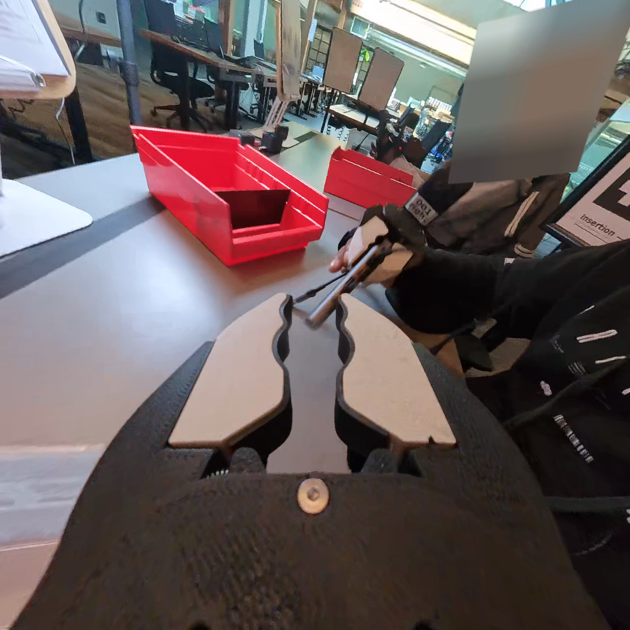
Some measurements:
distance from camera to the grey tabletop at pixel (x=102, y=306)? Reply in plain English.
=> It's 30 cm away.
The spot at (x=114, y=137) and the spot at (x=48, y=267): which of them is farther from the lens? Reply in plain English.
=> It's the spot at (x=114, y=137).
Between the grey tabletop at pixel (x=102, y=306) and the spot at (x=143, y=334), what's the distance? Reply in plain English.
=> ~6 cm
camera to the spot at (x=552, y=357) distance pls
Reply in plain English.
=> That's 33 cm.
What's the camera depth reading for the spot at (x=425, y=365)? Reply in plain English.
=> The camera is 9 cm from the spot at (x=425, y=365).
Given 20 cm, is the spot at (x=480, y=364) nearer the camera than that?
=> No.
